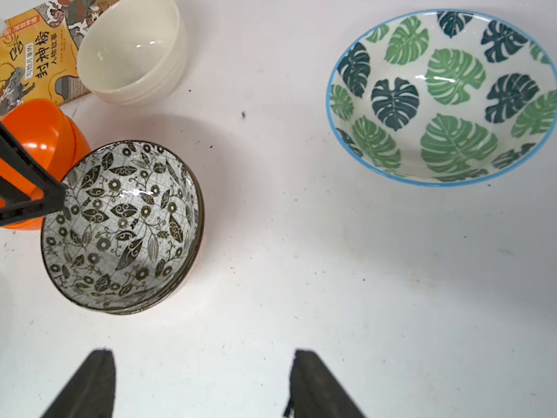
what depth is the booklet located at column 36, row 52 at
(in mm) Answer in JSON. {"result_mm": 406}
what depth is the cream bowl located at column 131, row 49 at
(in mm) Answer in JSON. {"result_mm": 354}
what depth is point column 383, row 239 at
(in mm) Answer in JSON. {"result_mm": 277}
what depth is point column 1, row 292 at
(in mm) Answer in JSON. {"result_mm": 316}
